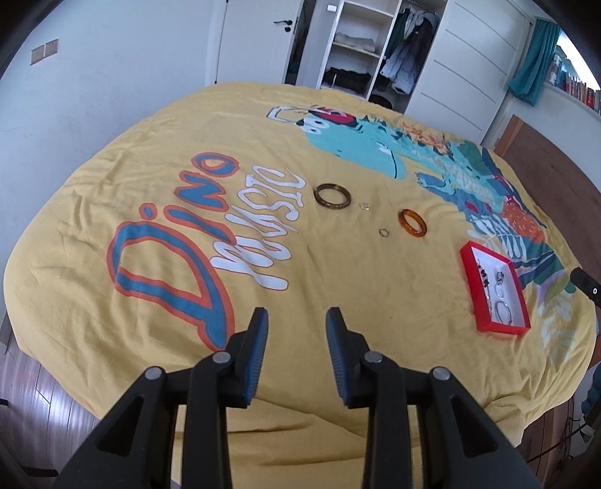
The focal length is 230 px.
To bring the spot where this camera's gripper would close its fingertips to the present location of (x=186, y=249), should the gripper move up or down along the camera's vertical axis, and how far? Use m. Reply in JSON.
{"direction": "up", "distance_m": 0.041}

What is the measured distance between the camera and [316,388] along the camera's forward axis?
0.229m

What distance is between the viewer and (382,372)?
0.068 m

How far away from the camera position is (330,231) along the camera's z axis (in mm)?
392

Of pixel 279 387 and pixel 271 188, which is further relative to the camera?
pixel 271 188

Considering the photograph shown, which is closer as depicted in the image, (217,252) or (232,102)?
(217,252)

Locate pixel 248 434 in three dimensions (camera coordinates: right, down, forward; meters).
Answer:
(-0.049, 0.180, 0.176)

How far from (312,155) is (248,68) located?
1757mm

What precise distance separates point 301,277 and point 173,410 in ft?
0.853

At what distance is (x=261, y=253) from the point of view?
31.8cm

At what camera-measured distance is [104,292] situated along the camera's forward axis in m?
0.230

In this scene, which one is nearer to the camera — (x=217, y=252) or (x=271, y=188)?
(x=217, y=252)

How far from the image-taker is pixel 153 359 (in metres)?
0.201

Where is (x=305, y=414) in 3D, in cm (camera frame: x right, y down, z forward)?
(0.9, 17.0, 20.3)

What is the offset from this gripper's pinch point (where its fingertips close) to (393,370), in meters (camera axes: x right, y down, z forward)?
(0.034, 0.006, -0.062)

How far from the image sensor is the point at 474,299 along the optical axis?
0.359m

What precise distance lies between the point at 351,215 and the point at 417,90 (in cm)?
148.7

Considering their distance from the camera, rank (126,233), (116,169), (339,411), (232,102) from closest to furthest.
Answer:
(339,411), (126,233), (116,169), (232,102)

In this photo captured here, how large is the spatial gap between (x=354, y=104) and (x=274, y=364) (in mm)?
1162

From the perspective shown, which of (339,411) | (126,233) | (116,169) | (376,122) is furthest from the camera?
(376,122)

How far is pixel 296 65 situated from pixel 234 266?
6.998 feet

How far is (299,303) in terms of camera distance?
28.7cm

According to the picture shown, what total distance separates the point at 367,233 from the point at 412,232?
11.6 centimetres

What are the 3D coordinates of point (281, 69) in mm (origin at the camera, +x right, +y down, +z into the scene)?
(-132, -1469, 1409)

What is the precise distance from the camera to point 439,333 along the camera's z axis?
1.005 ft

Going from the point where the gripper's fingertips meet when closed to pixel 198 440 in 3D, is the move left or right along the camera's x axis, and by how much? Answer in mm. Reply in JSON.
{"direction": "left", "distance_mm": 25}

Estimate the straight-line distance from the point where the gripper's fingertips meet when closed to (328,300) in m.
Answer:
0.178
